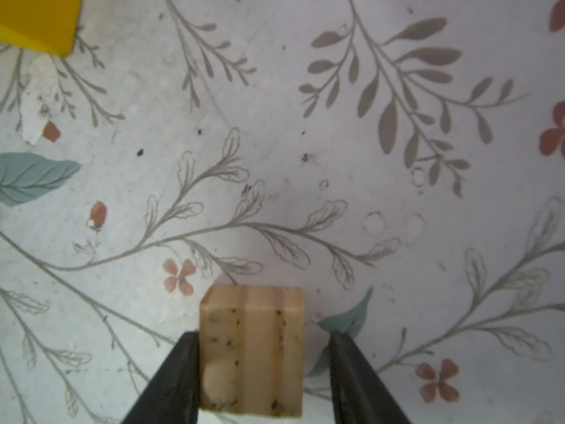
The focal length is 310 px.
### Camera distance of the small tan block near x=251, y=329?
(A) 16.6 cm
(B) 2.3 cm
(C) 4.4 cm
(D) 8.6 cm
D

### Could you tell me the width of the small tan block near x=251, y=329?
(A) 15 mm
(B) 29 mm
B

